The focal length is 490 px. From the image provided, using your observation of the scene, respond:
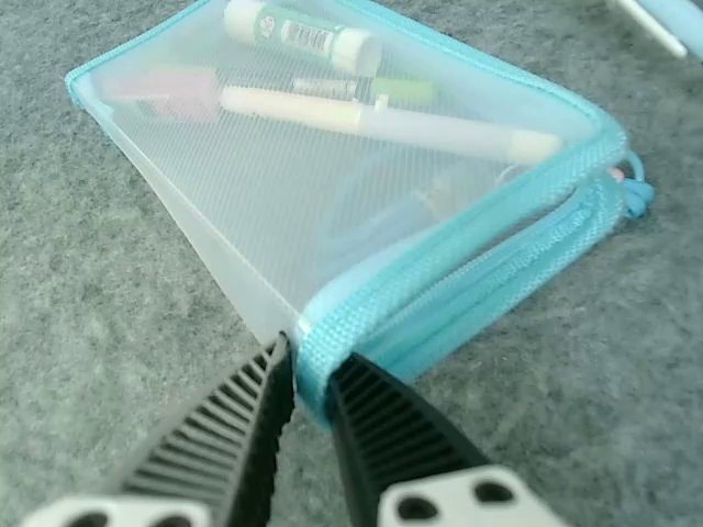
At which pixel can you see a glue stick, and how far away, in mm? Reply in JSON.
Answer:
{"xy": [302, 35], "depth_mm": 211}

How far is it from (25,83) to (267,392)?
0.241 m

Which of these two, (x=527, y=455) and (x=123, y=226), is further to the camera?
(x=123, y=226)

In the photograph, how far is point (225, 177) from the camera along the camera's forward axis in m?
0.182

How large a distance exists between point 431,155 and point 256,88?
80 mm

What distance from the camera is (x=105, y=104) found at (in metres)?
0.212

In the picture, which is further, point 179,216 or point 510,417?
point 179,216

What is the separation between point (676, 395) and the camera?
0.465ft

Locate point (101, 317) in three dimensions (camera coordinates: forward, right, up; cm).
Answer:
(18.8, -9.3, -2.0)

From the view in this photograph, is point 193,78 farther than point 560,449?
Yes

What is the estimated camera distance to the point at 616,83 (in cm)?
18.3

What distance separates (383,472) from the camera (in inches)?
3.24

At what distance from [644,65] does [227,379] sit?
0.185 meters

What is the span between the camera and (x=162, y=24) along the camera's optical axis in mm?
235

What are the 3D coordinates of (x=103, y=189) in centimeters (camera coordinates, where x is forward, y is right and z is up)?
(21.2, -10.4, 3.2)

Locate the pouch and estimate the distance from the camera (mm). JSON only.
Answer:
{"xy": [331, 220], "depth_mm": 167}

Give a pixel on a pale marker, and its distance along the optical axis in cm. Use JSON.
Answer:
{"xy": [386, 118], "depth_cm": 18.4}

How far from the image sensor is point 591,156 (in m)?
0.137

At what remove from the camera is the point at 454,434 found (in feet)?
0.289

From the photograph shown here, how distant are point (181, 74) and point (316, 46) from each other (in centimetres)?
5.9
